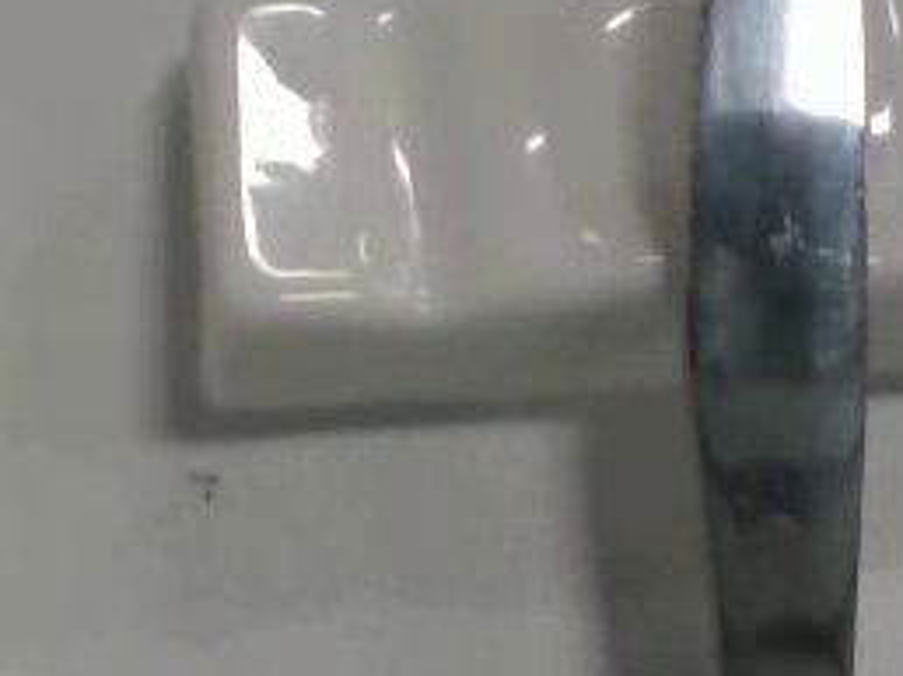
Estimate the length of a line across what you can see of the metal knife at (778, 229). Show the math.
Real span ≈ 1.6 cm
Endpoints: (687, 229), (866, 229)
Apparent span = 866 - 687 = 179 px
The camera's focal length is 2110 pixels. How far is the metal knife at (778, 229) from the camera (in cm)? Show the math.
Depth = focal length × real span / apparent span = 2110 × 1.6 / 179 = 18.9 cm
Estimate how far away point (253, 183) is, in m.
0.207
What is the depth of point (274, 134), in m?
0.210
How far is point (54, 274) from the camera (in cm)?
22.6
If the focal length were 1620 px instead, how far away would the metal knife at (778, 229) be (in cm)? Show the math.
Depth = focal length × real span / apparent span = 1620 × 1.6 / 179 = 14.5 cm
